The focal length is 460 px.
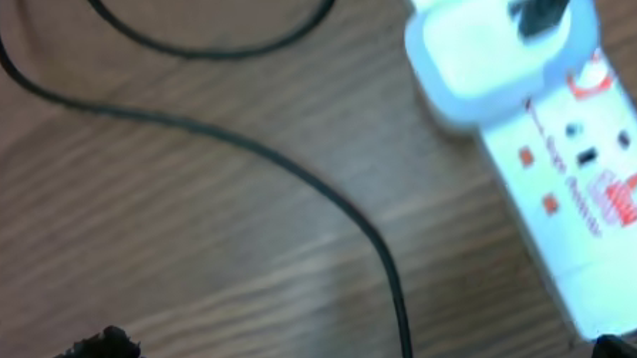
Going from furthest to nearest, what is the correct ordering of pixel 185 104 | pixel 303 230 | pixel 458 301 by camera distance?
pixel 185 104, pixel 303 230, pixel 458 301

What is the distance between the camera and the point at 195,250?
9.55 inches

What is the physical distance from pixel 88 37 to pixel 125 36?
0.072ft

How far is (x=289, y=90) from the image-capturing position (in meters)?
0.240

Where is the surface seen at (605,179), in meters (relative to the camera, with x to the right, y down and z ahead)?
(0.119, 0.000, 0.179)

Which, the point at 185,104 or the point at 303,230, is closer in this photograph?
the point at 303,230

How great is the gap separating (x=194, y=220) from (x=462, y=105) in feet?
0.488

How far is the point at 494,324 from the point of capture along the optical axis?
0.206 m

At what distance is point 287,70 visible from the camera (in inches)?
9.47

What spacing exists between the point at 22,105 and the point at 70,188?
0.056 m

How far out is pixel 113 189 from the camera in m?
0.256

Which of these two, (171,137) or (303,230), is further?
(171,137)

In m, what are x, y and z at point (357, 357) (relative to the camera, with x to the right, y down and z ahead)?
(0.019, 0.086, 0.219)

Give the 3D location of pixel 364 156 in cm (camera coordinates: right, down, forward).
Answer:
(2.3, -1.1, 22.7)

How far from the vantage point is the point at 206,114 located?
0.815 feet

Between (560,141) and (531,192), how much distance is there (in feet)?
0.082

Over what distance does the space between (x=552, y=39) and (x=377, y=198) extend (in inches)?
4.13

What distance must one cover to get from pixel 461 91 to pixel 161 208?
0.165 meters

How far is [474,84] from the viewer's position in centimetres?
16.2

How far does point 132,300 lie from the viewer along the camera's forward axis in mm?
248

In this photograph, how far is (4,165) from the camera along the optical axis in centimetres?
27.1

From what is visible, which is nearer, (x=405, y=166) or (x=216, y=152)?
(x=405, y=166)

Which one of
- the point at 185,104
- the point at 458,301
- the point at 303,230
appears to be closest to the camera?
the point at 458,301
